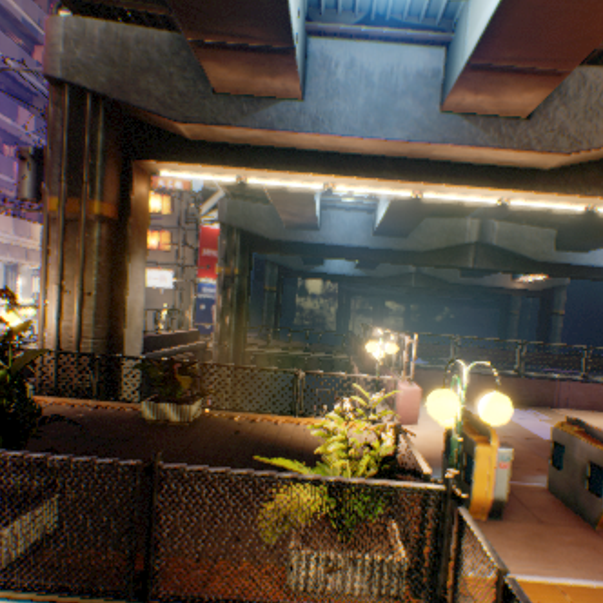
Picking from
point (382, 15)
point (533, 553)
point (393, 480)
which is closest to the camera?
point (393, 480)

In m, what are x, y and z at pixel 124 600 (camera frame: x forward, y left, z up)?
(4.83, 1.51, -2.58)

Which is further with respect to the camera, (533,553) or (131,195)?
(131,195)

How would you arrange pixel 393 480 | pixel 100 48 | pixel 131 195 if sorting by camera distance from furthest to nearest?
pixel 131 195, pixel 100 48, pixel 393 480

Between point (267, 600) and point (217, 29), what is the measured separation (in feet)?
33.4

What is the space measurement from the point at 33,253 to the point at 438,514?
3800cm

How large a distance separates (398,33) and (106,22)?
22.7 feet

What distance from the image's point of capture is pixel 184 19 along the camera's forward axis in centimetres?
1116

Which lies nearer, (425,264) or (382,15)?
(382,15)

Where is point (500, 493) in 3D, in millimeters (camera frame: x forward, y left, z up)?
(7315, -2629, -2541)

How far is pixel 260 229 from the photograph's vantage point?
36.6 m

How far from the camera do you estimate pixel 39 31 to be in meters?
37.3

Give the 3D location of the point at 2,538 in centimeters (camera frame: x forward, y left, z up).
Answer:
(479, 248, -200)

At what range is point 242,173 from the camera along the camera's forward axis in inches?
644

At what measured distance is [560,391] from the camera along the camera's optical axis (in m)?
19.2

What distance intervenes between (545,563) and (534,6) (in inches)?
327

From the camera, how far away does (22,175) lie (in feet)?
63.0

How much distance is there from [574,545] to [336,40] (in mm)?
12164

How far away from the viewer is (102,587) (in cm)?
474

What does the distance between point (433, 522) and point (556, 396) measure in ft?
54.2

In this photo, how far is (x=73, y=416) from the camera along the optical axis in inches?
482

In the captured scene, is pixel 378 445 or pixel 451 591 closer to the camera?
pixel 451 591

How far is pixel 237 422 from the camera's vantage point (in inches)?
508
